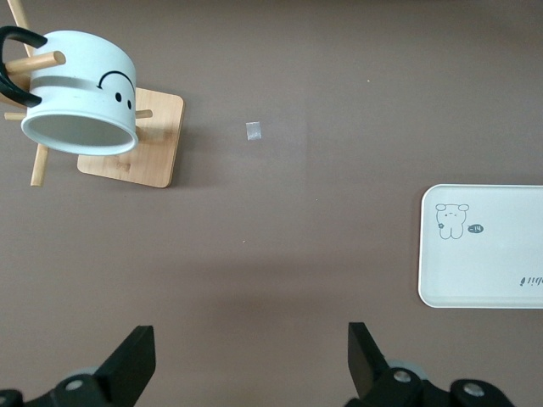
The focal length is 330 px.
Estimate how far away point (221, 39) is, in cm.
56.1
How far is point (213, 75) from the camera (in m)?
0.56
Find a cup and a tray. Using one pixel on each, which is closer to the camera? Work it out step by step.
Cup: at (80, 103), depth ~ 27.7 cm
Tray: at (481, 231), depth ~ 57.9 cm
Depths: 27.7 < 57.9
Closer to the camera: cup
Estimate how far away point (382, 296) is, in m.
0.58
